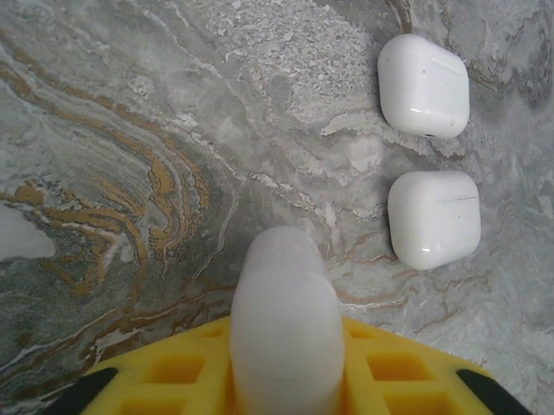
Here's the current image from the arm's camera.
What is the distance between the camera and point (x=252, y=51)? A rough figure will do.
5 in
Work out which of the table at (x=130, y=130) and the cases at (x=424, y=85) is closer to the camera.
The table
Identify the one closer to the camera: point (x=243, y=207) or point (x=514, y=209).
Point (x=243, y=207)
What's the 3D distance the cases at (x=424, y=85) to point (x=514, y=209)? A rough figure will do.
6 in
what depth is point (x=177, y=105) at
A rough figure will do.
4 in
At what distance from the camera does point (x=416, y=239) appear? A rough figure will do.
6 in
